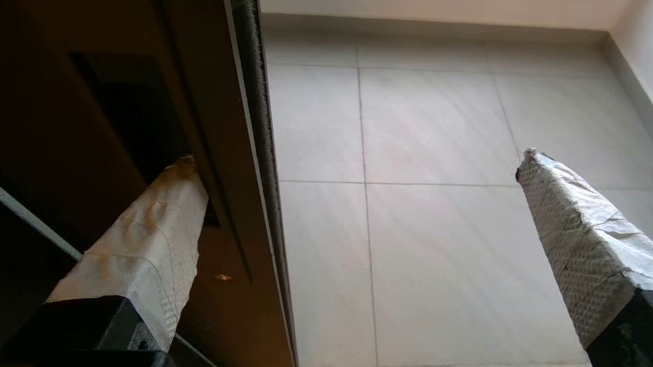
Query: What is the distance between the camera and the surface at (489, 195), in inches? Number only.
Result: 54.8
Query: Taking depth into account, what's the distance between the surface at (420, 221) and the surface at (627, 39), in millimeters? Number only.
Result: 1353
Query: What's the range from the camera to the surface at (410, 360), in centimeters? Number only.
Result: 108.9
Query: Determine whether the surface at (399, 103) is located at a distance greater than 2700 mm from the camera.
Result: No
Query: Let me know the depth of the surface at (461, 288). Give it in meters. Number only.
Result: 1.206
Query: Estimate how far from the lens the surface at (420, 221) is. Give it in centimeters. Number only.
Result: 132.3
